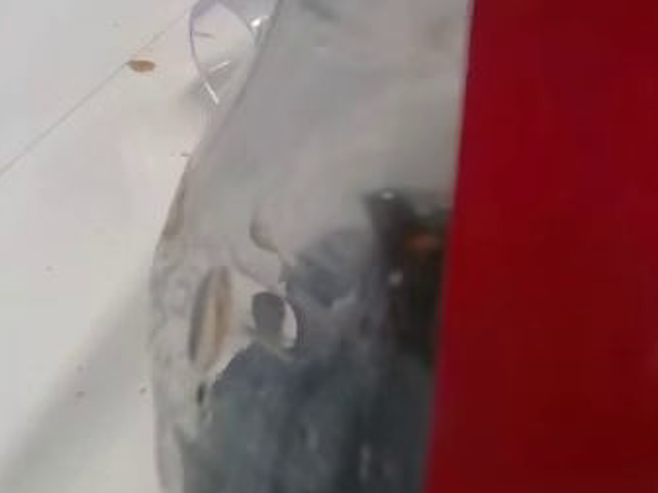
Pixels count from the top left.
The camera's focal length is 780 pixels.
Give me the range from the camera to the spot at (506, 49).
64 mm

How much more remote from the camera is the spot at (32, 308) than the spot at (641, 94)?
209 mm

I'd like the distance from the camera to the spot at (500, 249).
70 mm

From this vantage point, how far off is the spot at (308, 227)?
117 mm

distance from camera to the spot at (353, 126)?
125 mm

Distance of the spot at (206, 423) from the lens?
109 mm

